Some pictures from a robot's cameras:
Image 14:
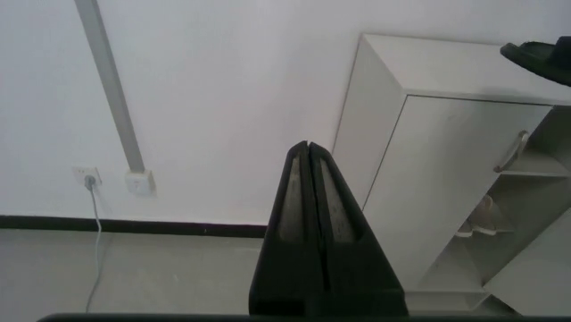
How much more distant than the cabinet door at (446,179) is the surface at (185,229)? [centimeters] 44.9 centimeters
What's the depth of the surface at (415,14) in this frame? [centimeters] 57.7 centimeters
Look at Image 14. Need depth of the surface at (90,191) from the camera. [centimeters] 83.4 centimeters
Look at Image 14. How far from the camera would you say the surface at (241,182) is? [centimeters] 84.1 centimeters
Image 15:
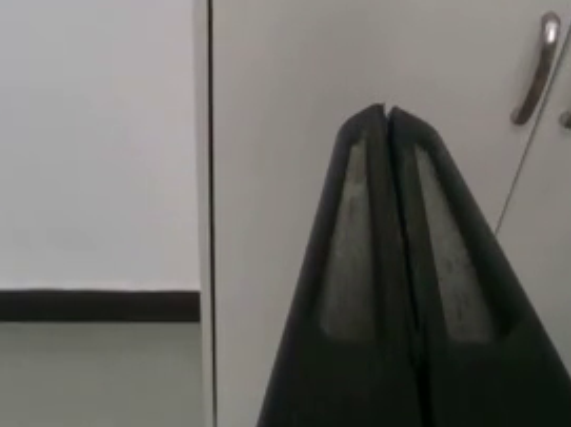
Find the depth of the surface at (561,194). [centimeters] 50.7 centimeters
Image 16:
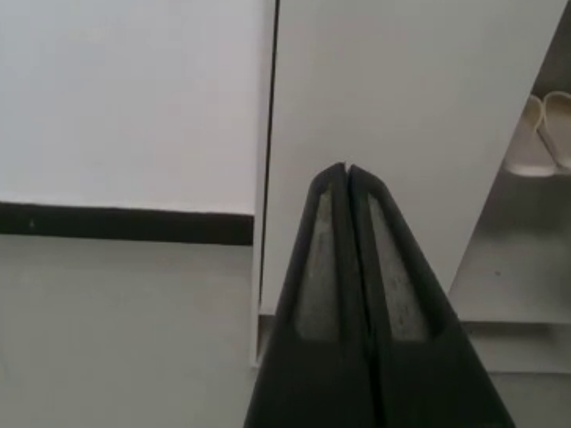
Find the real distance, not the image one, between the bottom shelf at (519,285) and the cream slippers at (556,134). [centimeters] 21.4 centimeters
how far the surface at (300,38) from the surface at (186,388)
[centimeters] 47.9 centimeters
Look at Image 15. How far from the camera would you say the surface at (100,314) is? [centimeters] 96.5 centimeters
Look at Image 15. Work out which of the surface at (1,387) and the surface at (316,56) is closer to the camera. the surface at (316,56)
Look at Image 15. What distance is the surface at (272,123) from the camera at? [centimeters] 44.1 centimeters
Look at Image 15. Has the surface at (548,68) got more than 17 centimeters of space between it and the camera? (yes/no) yes
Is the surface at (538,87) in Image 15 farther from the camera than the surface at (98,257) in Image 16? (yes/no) no
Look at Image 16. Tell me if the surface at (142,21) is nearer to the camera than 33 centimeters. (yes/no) no
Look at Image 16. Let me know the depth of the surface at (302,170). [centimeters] 46.4 centimeters
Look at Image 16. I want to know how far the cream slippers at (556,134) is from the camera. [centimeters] 59.8 centimeters
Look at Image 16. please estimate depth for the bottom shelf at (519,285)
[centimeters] 69.0 centimeters
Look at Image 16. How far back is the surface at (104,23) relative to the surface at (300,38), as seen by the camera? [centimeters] 25.5 centimeters
